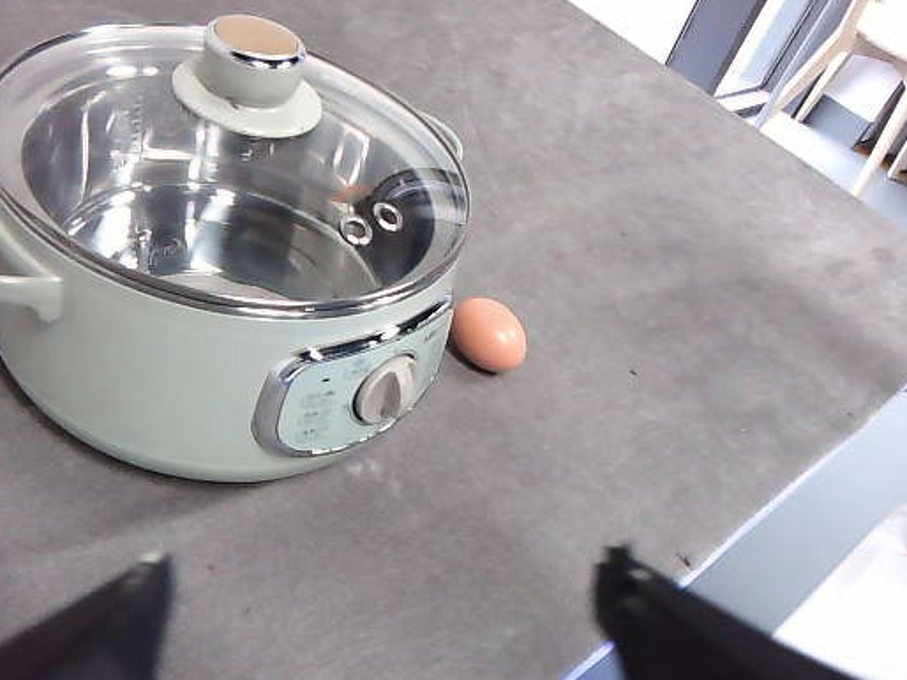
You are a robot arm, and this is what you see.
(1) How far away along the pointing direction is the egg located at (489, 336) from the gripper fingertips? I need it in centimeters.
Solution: Approximately 40.6 centimeters.
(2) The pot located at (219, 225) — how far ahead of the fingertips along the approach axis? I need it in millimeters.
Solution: Approximately 390 millimeters.
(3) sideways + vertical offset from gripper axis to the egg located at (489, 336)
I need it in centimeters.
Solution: Right: 6.9 centimeters, then down: 6.6 centimeters.
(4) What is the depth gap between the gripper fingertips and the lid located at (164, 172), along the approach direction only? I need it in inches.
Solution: Approximately 14.8 inches.
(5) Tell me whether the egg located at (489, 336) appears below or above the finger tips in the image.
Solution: Above.
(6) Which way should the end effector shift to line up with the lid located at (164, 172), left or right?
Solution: Left.
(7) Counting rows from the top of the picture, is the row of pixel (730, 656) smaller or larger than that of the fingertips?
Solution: Larger.
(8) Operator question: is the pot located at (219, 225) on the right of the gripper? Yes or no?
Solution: No.
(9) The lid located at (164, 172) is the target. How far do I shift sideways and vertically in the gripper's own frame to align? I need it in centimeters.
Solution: Left: 13.0 centimeters, then up: 4.1 centimeters.
